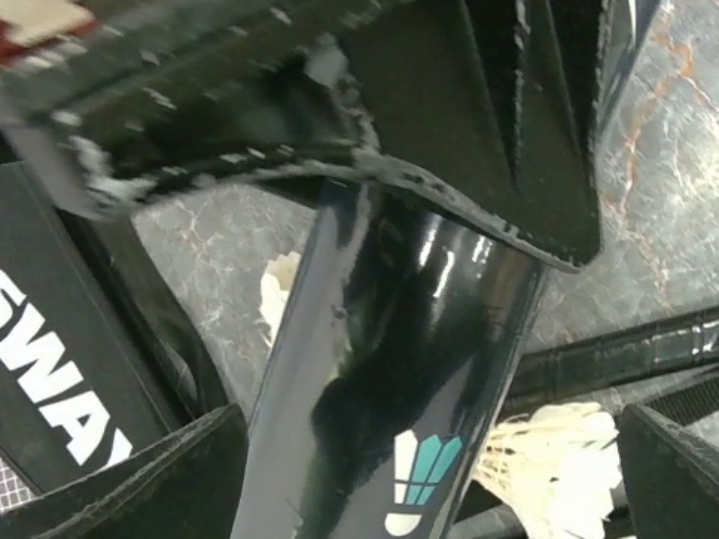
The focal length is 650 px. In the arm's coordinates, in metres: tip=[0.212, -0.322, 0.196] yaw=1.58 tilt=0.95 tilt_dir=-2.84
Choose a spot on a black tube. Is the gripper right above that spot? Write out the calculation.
Black tube: at (414, 295)
Where the gripper would land: (432, 422)
Gap right in the image ~ 0.001 m
Gap up in the image ~ 0.029 m
Image right, in the arm's axes = (cos(yaw), sin(yaw)) = (cos(1.58), sin(1.58)) = (-0.009, 1.000)
Image up, in the arm's axes = (-sin(yaw), cos(yaw)) = (-1.000, -0.009)
Move = gap right * image right + gap up * image up = 0.001 * (-0.009, 1.000) + 0.029 * (-1.000, -0.009) = (-0.029, 0.001) m
Target = tip + move = (0.212, -0.322) + (-0.029, 0.001) = (0.183, -0.321) m
Distance to move = sqrt((-0.029)**2 + 0.001**2) = 0.029 m
Lined up (within 0.02 m)? 0.029 >= 0.02, so no
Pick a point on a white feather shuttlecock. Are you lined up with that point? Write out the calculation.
White feather shuttlecock: at (547, 466)
Where the gripper would land: (432, 422)
Gap right in the image ~ -0.004 m
Gap up in the image ~ -0.034 m
Image right, in the arm's axes = (cos(yaw), sin(yaw)) = (cos(1.58), sin(1.58)) = (-0.009, 1.000)
Image up, in the arm's axes = (-sin(yaw), cos(yaw)) = (-1.000, -0.009)
Move = gap right * image right + gap up * image up = -0.004 * (-0.009, 1.000) + (-0.034) * (-1.000, -0.009) = (0.034, -0.004) m
Target = tip + move = (0.212, -0.322) + (0.034, -0.004) = (0.246, -0.326) m
Distance to move = sqrt(0.034**2 + (-0.004)**2) = 0.034 m
Lined up (within 0.02 m)? 0.034 >= 0.02, so no
